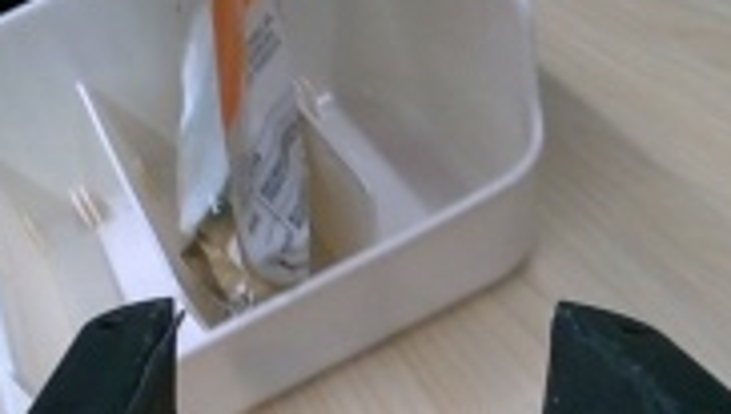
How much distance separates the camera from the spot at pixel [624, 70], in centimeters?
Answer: I'd estimate 36 centimeters.
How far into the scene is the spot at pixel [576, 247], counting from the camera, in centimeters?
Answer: Estimated at 30 centimeters.
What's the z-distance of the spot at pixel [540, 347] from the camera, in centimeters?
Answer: Maybe 27 centimeters.
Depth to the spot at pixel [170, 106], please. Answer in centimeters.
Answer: Maybe 34 centimeters.
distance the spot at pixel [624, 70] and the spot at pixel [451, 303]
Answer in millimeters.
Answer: It comes to 133 millimeters.
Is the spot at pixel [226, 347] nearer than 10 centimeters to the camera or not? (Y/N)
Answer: N.
